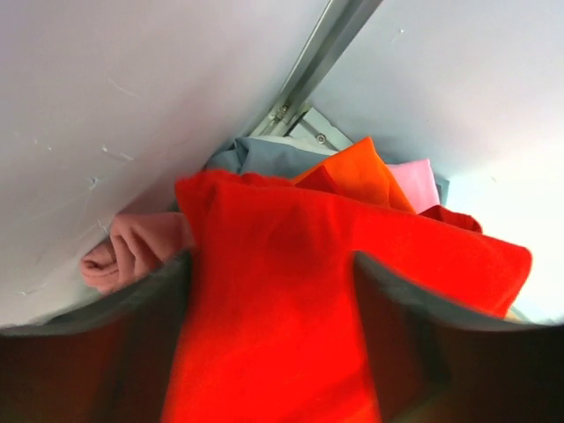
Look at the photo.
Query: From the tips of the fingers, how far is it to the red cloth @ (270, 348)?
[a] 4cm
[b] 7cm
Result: a
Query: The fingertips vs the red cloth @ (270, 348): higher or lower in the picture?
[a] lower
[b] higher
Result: b
